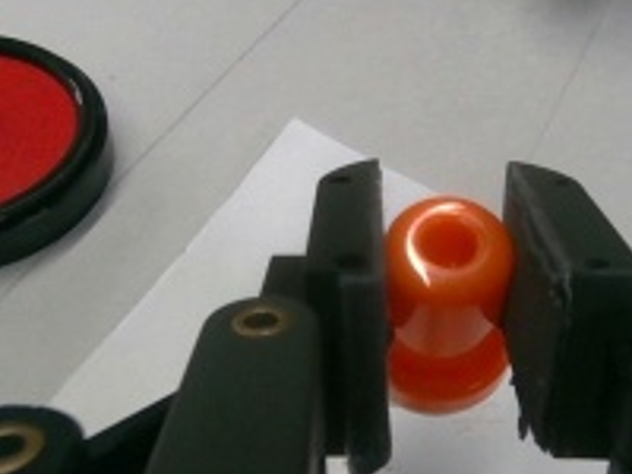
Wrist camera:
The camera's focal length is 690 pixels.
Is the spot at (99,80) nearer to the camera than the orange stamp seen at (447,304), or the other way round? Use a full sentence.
Of the orange stamp seen at (447,304) and the spot at (99,80), the one in front from the camera's view is the orange stamp seen at (447,304).
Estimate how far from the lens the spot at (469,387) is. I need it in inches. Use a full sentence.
The estimated depth of the spot at (469,387) from the camera is 4.1 in.
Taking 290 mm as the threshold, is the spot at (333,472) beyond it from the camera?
Nope.
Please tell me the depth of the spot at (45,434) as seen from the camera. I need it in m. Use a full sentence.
From the viewpoint of this photo, the spot at (45,434) is 0.063 m away.
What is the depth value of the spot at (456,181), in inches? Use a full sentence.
The camera sees the spot at (456,181) at a depth of 7.5 in.
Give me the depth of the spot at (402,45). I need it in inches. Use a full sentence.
The z-distance from the camera to the spot at (402,45) is 8.9 in.
